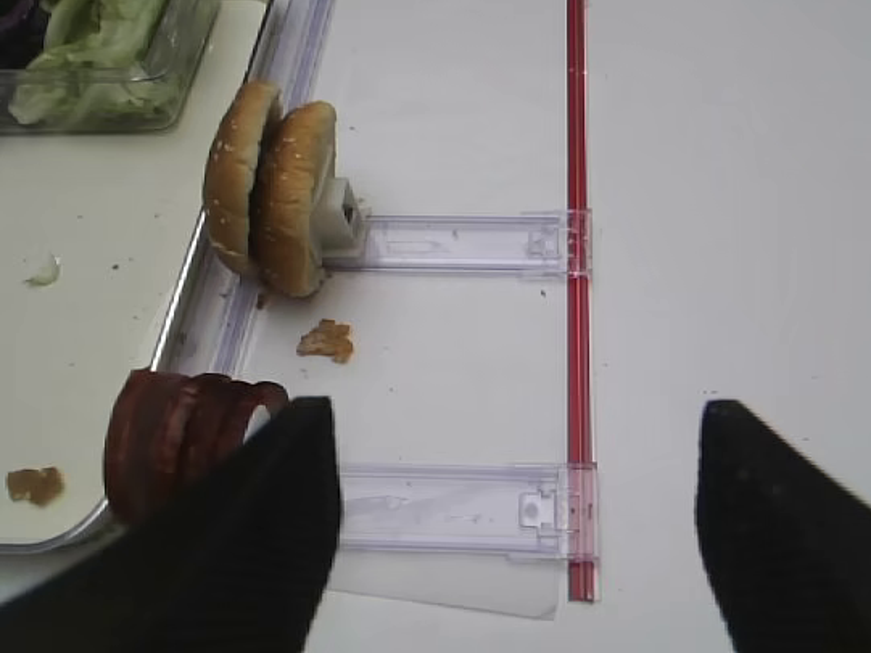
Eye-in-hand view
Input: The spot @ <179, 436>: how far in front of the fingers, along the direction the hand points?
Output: 0.123 metres
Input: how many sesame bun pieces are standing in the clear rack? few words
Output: Two bun pieces
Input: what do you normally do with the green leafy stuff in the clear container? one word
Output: Eat
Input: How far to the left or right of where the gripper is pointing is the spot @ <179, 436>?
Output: 0.112 metres left
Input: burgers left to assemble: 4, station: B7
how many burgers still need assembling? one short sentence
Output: There are 4 burgers left to assemble.
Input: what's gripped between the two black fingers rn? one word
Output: Nothing
